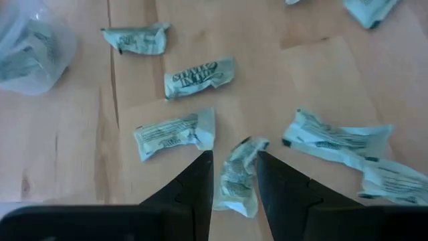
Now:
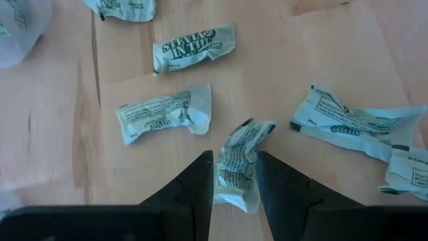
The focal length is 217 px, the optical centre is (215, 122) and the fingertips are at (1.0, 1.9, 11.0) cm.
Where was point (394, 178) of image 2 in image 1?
[369, 185]
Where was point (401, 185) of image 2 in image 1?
[374, 190]
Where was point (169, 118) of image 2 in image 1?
[179, 138]
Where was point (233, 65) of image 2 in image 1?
[232, 92]
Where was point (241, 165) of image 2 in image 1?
[241, 177]
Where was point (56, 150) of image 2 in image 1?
[80, 166]
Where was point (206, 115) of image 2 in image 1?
[211, 134]
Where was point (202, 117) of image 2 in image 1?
[208, 136]
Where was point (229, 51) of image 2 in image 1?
[228, 80]
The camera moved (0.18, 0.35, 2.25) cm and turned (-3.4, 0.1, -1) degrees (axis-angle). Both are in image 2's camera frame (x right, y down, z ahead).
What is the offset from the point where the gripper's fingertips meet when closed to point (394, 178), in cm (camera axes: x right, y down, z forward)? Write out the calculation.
Match in image 1: (369, 185)
Lens distortion: small
Corrected for the turn = (369, 185) rotated by (3.4, -0.1, 1) degrees = (365, 174)
Parallax in x = 365 - 394 = -29 px
Pixels from centre = 365 - 215 = 150 px
Depth = (focal length * move right - pixels from centre * move ahead) / parallax = (217 * 0.18 - 150 * 2.25) / (-29) = (39.06 - 337.5) / (-29) = -298.44 / (-29) = 10.3 cm
Right of the camera = (x - centre x) * depth / focal length = (394 - 215) * 10.3 / 217 = 8.5 cm
Down from the camera = (y - centre y) * depth / focal length = (178 - 122) * 10.3 / 217 = 2.7 cm
Offset = (right, down, depth) - fingertips = (8.5, 2.7, 10.3) - (1.0, 1.9, 11.0) = (7.5, 0.8, -0.7) cm
Is that point where the fingertips would close? no
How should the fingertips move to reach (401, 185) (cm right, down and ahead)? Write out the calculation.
Match in image 1: (374, 190)
Lens distortion: small
Corrected for the turn = (374, 190) rotated by (3.4, -0.1, 1) degrees = (370, 179)
Parallax in x = 370 - 401 = -31 px
Pixels from centre = 370 - 215 = 155 px
Depth = (focal length * move right - pixels from centre * move ahead) / parallax = (217 * 0.18 - 155 * 2.25) / (-31) = (39.06 - 348.75) / (-31) = -309.69 / (-31) = 10.0 cm
Right of the camera = (x - centre x) * depth / focal length = (401 - 215) * 10.0 / 217 = 8.6 cm
Down from the camera = (y - centre y) * depth / focal length = (185 - 122) * 10.0 / 217 = 2.9 cm
Offset = (right, down, depth) - fingertips = (8.6, 2.9, 10.0) - (1.0, 1.9, 11.0) = (7.6, 1.0, -1.0) cm
Is that point where the fingertips would close? no
